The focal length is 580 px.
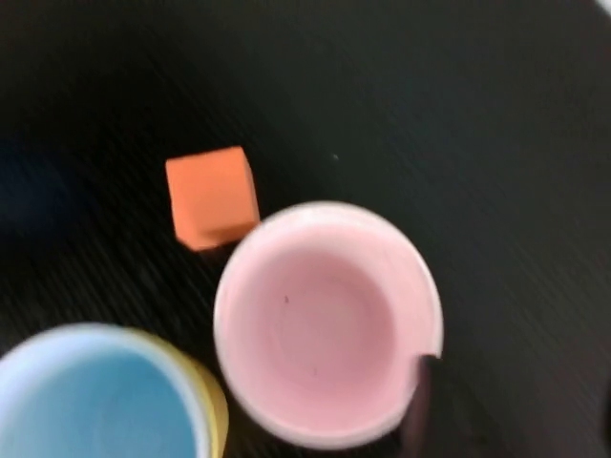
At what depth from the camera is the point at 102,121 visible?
0.981ft

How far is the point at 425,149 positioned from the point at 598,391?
0.460 ft

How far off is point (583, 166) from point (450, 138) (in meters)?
0.069

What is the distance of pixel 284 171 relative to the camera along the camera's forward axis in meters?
0.292

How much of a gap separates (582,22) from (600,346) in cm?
16.7

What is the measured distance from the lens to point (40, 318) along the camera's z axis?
0.919ft

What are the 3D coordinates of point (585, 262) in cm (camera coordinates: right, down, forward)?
(14.3, 1.4, 29.0)

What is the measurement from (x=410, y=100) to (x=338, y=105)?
0.037 m

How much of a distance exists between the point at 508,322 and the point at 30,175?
248mm

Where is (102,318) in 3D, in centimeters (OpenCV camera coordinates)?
(-9.3, 4.0, 27.7)

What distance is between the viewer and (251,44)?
1.011 feet

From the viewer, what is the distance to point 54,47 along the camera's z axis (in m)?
0.308

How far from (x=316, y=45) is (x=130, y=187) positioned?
12.2 cm

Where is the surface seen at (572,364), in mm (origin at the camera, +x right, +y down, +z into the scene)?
(130, 61, 276)

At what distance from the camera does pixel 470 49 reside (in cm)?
30.4

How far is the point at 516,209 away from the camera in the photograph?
0.957 feet

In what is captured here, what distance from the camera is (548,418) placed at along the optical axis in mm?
267

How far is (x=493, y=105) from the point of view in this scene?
29.9cm
